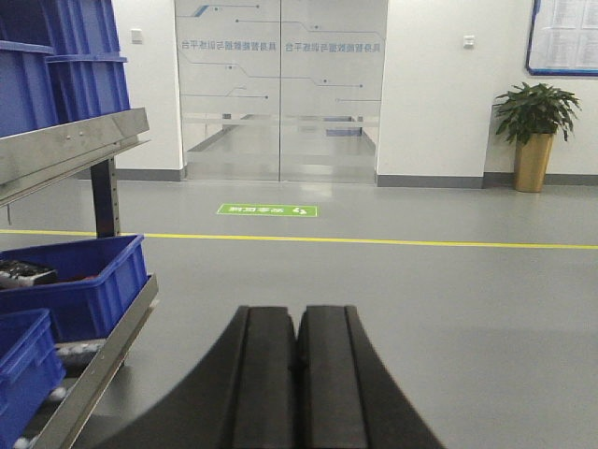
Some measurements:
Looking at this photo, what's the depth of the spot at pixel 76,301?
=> Around 1.14 meters.
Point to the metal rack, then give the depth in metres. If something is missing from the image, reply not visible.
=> 79,151, 0.97 meters
